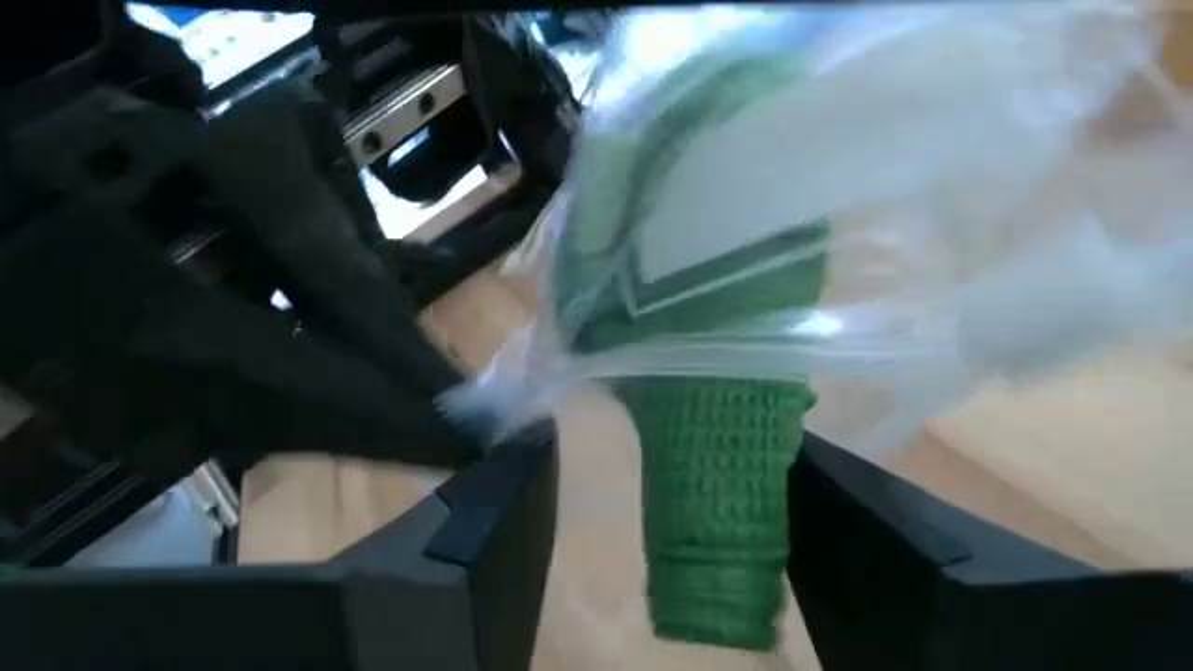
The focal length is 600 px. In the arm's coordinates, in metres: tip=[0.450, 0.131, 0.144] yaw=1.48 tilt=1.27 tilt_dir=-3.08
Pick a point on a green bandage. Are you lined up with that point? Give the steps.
Green bandage: pixel (718, 504)
Where the gripper would land if lowered straight down: (665, 438)
Gap right in the picture ≈ 0.011 m
Gap up in the picture ≈ -0.024 m
Picture right, in the arm's axes = (cos(yaw), sin(yaw)) = (cos(1.48), sin(1.48)) = (0.091, 0.996)
Picture up, in the arm's axes = (-sin(yaw), cos(yaw)) = (-0.996, 0.091)
Move = gap right × picture right + gap up × picture up = 0.011 × (0.091, 0.996) + (-0.024) × (-0.996, 0.091) = (0.025, 0.009) m
Target = tip + move = (0.450, 0.131) + (0.025, 0.009) = (0.475, 0.140) m
Length of the move = √(0.025² + 0.009²) = 0.027 m
Lined up (within 0.02 m)? 0.027 ≥ 0.02, so no
